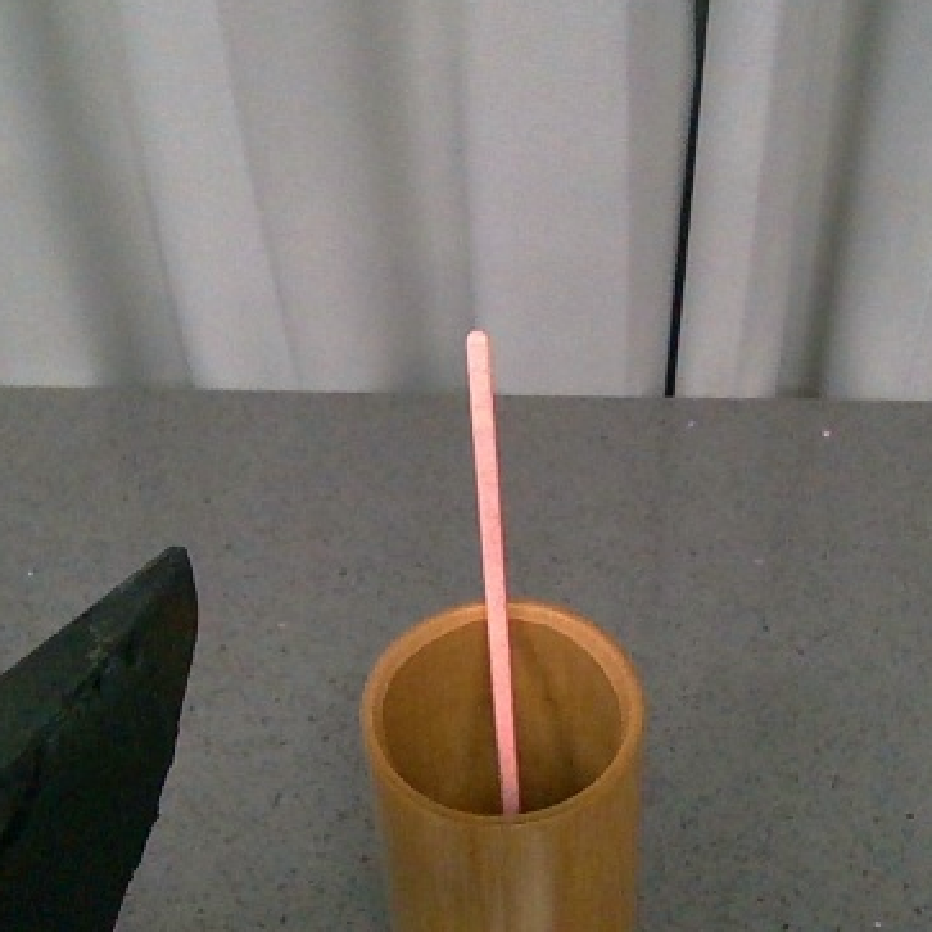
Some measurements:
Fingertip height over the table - 29 cm
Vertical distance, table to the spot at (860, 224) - 11 cm
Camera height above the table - 36 cm
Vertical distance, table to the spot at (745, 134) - 18 cm
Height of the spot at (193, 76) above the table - 21 cm
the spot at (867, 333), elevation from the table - 4 cm
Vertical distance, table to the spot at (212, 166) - 16 cm
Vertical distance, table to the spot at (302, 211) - 13 cm
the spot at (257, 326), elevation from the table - 5 cm
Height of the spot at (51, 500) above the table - 0 cm
